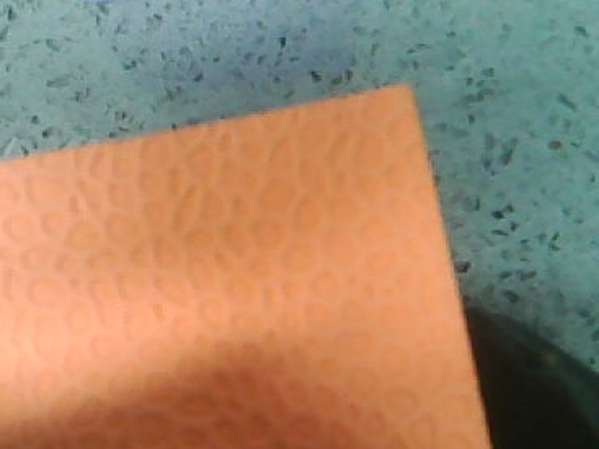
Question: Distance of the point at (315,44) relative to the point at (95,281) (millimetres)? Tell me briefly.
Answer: That's roughly 88 millimeters.

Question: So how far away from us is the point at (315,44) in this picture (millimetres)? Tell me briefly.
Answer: Roughly 163 millimeters.

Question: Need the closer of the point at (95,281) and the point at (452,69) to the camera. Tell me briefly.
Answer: The closer one is the point at (95,281).

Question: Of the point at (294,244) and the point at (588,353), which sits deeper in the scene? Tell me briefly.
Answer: That's the point at (588,353).

